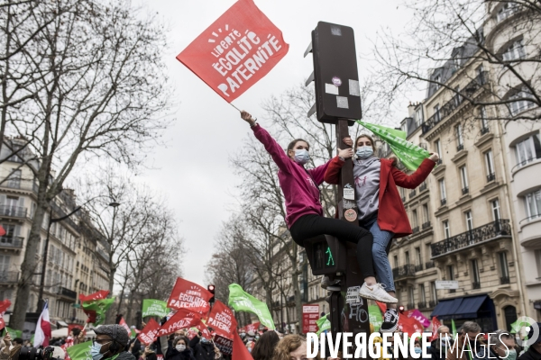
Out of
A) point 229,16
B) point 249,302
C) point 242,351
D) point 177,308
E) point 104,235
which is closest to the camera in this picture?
point 242,351

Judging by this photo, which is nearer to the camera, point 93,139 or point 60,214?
point 93,139

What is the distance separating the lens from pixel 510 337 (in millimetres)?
6074

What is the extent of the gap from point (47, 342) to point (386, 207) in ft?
36.4

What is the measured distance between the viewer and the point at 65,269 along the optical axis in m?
72.8

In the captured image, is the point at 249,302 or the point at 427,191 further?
the point at 427,191

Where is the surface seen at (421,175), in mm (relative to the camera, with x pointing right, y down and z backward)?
(1319, -43, -4566)

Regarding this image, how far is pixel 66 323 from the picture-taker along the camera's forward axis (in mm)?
64625

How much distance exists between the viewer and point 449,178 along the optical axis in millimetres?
37719

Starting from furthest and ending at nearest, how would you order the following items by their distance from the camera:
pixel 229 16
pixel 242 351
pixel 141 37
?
pixel 141 37 → pixel 229 16 → pixel 242 351

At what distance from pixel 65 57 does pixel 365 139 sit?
1007 cm

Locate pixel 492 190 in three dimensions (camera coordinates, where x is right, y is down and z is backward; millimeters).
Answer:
(13470, 628, -31688)

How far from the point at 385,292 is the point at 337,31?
7.53 feet

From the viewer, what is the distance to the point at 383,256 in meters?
4.02

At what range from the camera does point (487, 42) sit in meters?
22.5

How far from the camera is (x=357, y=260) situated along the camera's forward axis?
4059 mm

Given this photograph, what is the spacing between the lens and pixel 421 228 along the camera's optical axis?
42.8 metres

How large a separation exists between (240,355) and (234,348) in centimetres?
11

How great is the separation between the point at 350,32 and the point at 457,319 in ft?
105

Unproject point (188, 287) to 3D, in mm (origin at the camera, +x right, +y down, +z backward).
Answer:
(-1981, 2616, -12695)

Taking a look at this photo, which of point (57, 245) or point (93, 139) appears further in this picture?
point (57, 245)

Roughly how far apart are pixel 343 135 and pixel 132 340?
52.6 ft

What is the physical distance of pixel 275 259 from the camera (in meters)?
52.2
